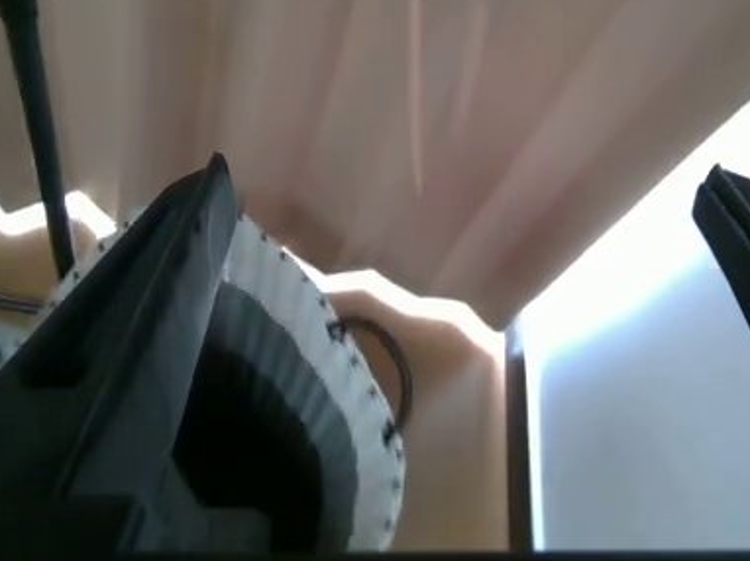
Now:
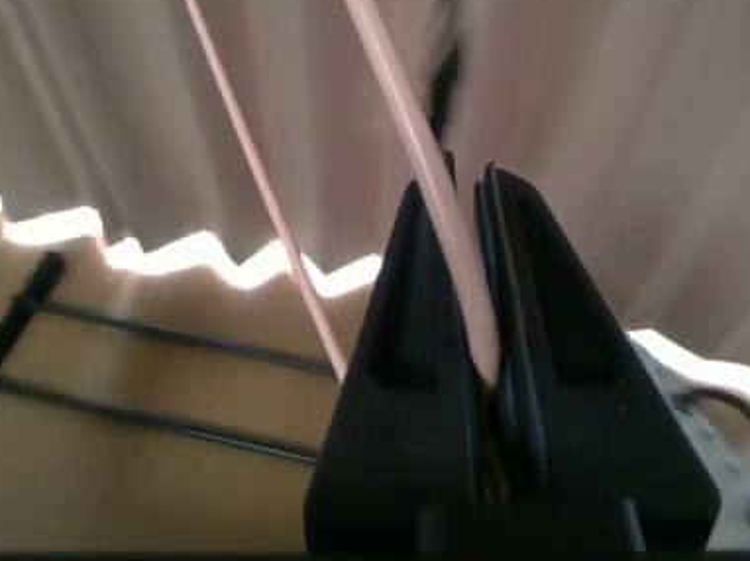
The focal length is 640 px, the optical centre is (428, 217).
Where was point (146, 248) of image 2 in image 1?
out of view
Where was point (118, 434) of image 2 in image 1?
out of view
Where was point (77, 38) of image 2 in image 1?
out of view
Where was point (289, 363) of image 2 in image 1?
out of view
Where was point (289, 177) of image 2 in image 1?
out of view
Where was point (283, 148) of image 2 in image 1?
out of view
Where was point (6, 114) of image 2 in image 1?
out of view
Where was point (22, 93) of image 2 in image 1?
out of view
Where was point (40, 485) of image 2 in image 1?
out of view
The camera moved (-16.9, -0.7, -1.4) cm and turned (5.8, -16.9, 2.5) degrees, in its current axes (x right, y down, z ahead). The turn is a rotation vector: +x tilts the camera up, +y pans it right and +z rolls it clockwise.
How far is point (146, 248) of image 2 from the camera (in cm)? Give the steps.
In image 1: out of view, so can't triangulate
Estimated depth ≈ 127.0 cm
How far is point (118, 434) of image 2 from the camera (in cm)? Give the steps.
In image 1: out of view, so can't triangulate
Estimated depth ≈ 107.3 cm
